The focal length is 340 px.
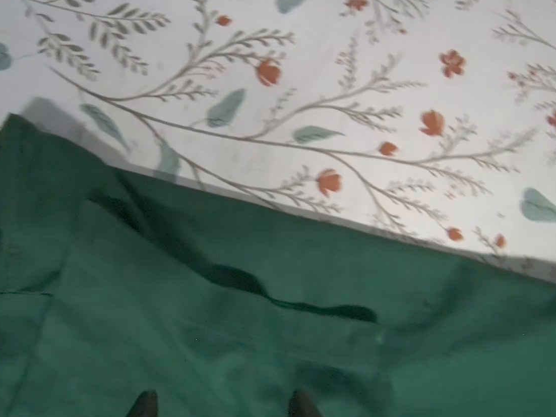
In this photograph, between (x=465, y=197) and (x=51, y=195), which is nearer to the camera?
(x=51, y=195)

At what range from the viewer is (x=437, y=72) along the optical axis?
23.7 cm

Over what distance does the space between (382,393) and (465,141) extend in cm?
14.9

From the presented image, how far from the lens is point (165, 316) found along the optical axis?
0.586ft

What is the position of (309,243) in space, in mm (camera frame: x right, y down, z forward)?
(16, 19, 202)

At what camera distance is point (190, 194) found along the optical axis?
0.632 ft

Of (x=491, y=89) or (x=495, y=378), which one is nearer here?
(x=495, y=378)

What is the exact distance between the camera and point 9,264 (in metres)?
0.17

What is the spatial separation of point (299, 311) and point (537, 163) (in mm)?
172

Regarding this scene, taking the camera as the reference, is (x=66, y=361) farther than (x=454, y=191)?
No

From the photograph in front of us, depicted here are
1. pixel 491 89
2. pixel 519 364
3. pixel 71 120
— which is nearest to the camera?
pixel 71 120

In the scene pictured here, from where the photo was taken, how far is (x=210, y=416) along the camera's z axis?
18.0 centimetres

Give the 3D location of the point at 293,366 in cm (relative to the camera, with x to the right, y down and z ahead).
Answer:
(0.7, 8.2, 19.0)

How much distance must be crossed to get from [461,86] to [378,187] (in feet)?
0.27

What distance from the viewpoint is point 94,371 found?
169 mm

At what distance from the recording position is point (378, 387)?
195 mm

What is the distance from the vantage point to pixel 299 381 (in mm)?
190

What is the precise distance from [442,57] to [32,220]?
0.874ft

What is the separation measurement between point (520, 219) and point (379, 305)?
10.3 cm

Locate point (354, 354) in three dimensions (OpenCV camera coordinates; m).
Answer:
(0.040, 0.076, 0.196)

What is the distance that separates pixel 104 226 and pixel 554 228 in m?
0.27

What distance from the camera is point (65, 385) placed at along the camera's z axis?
16.5 centimetres

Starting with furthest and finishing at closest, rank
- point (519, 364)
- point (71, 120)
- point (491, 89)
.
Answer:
point (491, 89) → point (519, 364) → point (71, 120)
